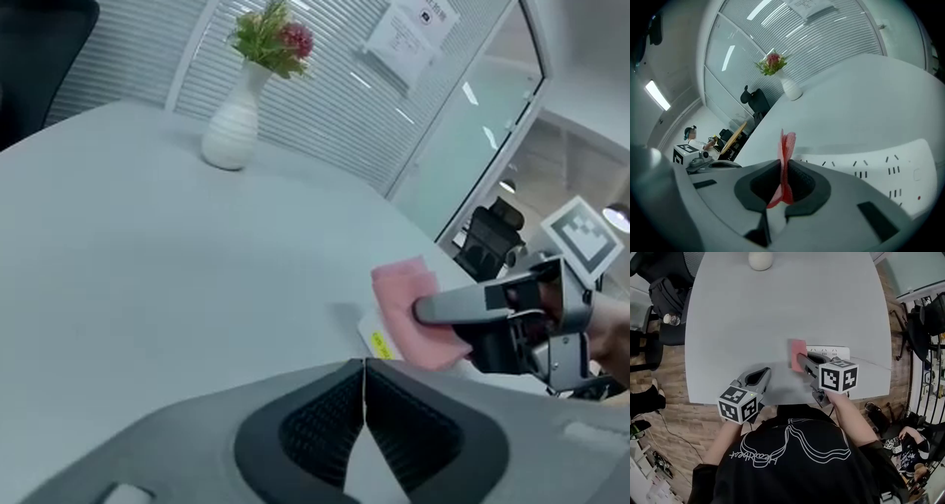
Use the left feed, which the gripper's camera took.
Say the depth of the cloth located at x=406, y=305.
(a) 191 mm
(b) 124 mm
a
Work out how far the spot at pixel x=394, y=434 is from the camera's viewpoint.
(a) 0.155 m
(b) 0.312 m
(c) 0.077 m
c
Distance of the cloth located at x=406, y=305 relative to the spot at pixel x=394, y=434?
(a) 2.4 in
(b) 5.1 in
b
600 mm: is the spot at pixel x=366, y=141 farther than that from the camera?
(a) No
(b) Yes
b
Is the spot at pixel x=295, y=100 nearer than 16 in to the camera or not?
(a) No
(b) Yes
a
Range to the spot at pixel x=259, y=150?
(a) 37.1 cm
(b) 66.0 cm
b
